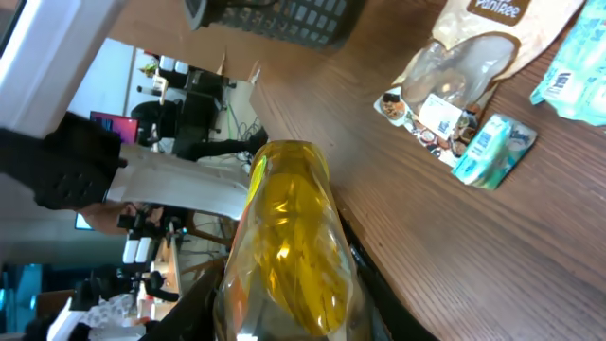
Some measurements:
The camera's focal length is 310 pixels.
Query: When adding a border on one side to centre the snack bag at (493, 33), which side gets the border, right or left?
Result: Right
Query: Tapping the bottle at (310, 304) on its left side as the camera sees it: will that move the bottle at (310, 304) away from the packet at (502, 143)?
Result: No
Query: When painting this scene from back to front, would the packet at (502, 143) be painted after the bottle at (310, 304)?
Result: No
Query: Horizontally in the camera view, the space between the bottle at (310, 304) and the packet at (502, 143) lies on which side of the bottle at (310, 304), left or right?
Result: Right
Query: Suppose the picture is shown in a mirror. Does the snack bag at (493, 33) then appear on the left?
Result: Yes
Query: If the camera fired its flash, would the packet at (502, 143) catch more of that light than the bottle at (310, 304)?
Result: No
